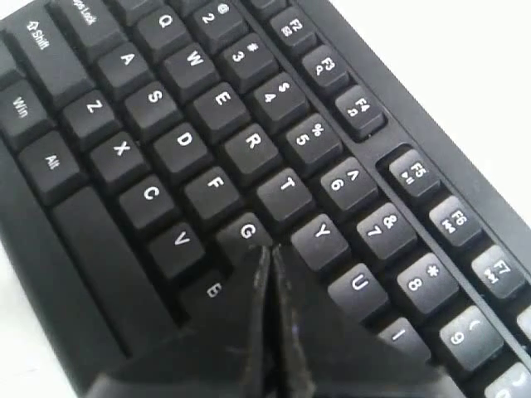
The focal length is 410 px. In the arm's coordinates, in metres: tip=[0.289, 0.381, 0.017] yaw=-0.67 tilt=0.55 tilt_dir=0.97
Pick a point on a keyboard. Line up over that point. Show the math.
Keyboard: at (179, 134)
Where the gripper would land: (270, 295)
Gap right in the picture ≈ -0.032 m
Gap up in the picture ≈ 0.051 m
Picture right, in the arm's axes = (cos(yaw), sin(yaw)) = (cos(-0.67), sin(-0.67)) = (0.784, -0.621)
Picture up, in the arm's axes = (-sin(yaw), cos(yaw)) = (0.621, 0.784)
Move = gap right × picture right + gap up × picture up = -0.032 × (0.784, -0.621) + 0.051 × (0.621, 0.784) = (0.007, 0.060) m
Target = tip + move = (0.289, 0.381) + (0.007, 0.060) = (0.296, 0.441) m
Length of the move = √(0.007² + 0.060²) = 0.060 m
Lined up to begin with (within 0.02 m)? 0.060 ≥ 0.02, so no
